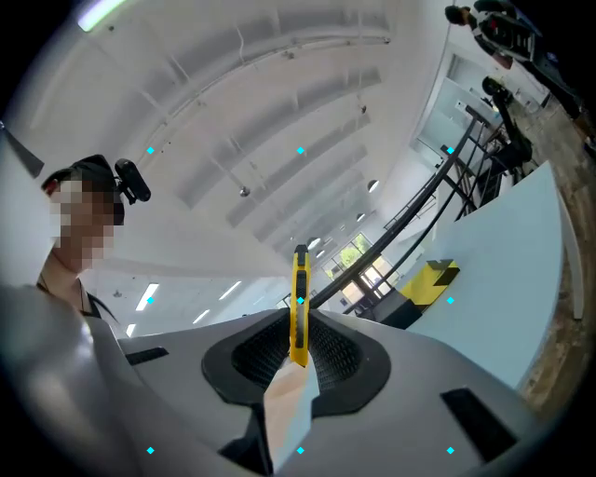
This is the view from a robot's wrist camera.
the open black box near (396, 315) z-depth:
37 cm
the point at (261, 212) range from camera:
403 cm
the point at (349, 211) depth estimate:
710 cm
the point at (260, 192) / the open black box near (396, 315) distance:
363 cm
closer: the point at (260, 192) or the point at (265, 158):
The point at (265, 158)
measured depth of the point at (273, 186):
355 cm
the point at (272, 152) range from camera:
273 cm
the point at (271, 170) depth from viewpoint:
310 cm
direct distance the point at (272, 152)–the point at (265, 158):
20 cm
